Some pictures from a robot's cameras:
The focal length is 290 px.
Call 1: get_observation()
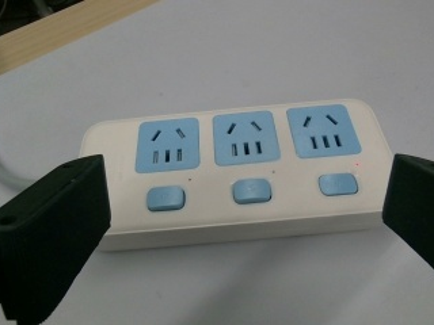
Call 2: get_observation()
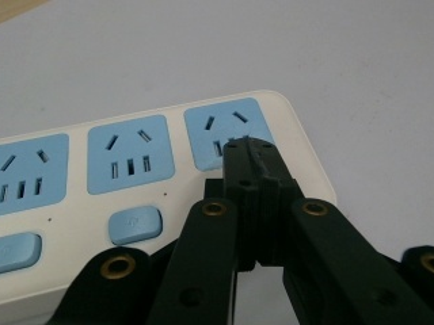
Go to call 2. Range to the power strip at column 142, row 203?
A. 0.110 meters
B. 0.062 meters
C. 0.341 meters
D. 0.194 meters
A. 0.110 meters

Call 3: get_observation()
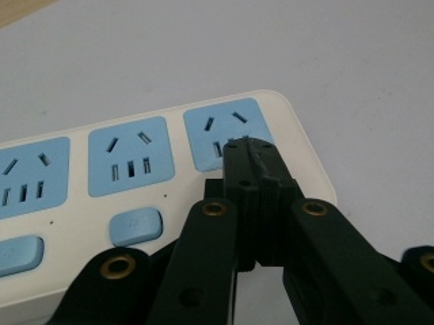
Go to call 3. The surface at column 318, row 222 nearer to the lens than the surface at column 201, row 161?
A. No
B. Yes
B. Yes

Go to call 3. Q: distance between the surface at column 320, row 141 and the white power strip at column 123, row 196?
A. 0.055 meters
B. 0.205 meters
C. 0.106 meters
C. 0.106 meters

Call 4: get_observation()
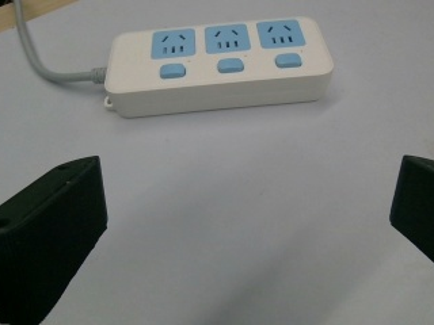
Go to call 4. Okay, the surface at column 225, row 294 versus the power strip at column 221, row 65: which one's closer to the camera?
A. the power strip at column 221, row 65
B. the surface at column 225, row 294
B. the surface at column 225, row 294

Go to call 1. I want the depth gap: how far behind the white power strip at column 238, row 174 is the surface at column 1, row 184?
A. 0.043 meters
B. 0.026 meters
A. 0.043 meters

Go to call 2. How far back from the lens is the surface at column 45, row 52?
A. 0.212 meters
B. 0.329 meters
A. 0.212 meters

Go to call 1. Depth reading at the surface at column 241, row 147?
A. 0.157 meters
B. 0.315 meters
A. 0.157 meters

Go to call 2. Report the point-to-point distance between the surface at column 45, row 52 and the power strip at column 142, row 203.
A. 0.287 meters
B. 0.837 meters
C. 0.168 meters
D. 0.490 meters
C. 0.168 meters

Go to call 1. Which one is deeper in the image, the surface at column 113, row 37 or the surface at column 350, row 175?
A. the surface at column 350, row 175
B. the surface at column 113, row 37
B. the surface at column 113, row 37

